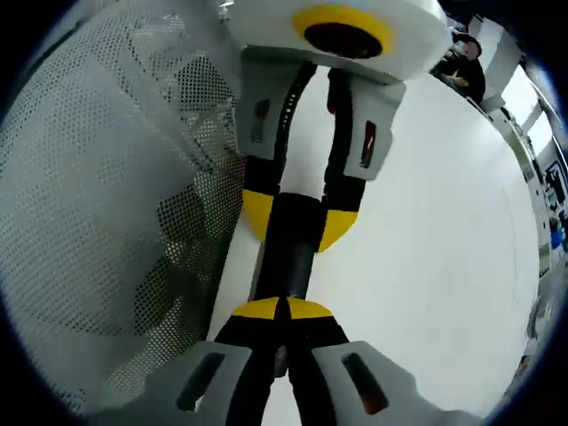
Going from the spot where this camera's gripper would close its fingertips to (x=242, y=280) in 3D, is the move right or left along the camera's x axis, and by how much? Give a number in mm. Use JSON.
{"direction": "left", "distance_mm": 44}

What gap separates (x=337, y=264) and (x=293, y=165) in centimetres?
10.3

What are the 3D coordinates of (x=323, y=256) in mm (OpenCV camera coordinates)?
(34, 36, 152)

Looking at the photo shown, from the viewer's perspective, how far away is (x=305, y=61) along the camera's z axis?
0.234 feet

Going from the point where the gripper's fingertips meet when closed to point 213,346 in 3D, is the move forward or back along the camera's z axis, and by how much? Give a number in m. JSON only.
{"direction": "back", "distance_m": 0.075}

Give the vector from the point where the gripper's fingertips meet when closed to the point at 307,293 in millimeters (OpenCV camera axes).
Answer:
(9, 10, 13)

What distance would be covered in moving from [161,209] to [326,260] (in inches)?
6.23

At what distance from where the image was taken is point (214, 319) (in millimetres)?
129

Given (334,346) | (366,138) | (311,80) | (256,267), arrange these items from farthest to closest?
(311,80), (256,267), (366,138), (334,346)

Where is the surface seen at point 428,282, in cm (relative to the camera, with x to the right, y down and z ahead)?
(15.3, 7.4, 14.2)

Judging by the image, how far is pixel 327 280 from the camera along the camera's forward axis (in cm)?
14.5

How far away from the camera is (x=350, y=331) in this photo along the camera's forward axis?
0.129 m

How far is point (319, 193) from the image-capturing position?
0.565 ft

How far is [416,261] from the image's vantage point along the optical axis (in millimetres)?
150

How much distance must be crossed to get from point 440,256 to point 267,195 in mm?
202

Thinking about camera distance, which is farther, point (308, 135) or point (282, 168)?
point (308, 135)

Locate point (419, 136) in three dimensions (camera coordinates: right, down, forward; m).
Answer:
(0.214, -0.120, 0.217)

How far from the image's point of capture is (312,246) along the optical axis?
14.1 cm

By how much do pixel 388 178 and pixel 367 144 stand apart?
0.114 meters

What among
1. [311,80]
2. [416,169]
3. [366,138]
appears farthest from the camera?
[311,80]

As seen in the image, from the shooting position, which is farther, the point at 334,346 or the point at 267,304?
the point at 267,304

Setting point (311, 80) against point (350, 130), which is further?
point (311, 80)

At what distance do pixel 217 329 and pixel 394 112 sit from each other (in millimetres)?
197

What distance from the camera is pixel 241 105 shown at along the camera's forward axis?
0.090m

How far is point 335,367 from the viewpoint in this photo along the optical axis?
4.3 centimetres

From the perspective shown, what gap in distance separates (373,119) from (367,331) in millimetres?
164

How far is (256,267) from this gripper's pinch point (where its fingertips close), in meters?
0.039
